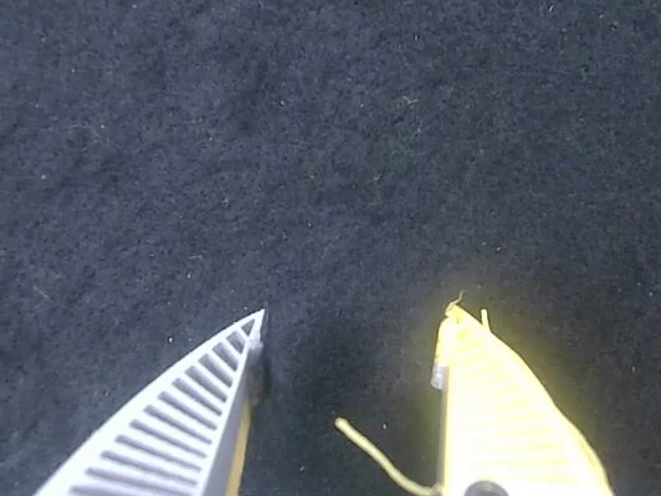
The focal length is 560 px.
Report the depth value at point (154, 24). I need it in centimeters. Answer: 16.6 cm
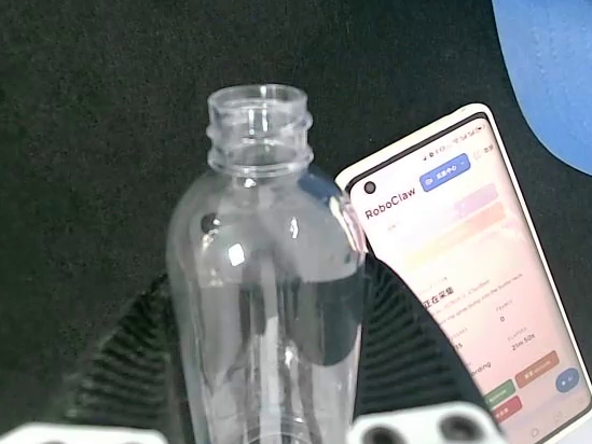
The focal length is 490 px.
Report the depth value at point (314, 120). I need it in centimeters. Answer: 19.0 cm
